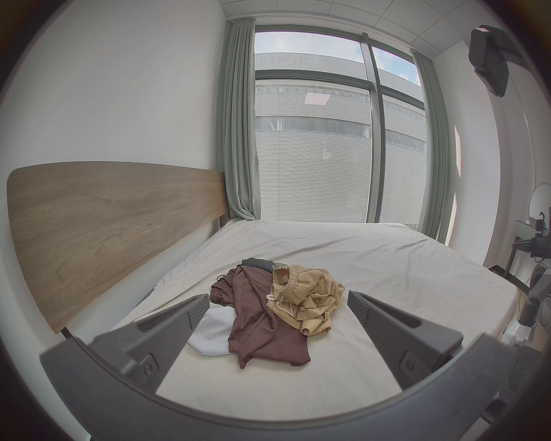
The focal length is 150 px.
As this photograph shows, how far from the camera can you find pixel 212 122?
1140mm

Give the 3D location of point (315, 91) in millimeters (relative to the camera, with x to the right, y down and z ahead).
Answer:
(449, -1425, 1299)

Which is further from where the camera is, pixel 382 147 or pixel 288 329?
pixel 382 147

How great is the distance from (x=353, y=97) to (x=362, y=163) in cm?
80.0

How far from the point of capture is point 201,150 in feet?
3.309

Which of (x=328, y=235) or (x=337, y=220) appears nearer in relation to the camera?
(x=328, y=235)

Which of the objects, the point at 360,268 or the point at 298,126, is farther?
the point at 298,126

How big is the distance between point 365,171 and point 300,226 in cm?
102.0

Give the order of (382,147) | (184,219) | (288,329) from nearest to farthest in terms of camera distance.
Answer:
1. (288,329)
2. (184,219)
3. (382,147)

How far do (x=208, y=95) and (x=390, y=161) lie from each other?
194.8cm

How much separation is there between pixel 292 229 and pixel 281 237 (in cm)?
20.6

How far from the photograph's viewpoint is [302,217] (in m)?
1.628

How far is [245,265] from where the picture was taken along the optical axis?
0.610 metres

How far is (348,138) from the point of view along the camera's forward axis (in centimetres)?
141.6

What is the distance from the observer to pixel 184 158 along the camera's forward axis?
803 millimetres

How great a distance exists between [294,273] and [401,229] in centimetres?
147.7

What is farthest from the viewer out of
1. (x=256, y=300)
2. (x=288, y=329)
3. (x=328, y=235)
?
(x=328, y=235)

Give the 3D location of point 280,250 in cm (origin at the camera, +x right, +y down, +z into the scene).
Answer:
(3.2, 17.3, 84.8)

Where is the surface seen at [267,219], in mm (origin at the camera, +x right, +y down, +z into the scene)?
(-82, -13, 1640)

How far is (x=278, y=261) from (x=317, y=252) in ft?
0.790

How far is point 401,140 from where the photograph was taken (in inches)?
50.04

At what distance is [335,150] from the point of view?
1455mm

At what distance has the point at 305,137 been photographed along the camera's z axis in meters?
1.435
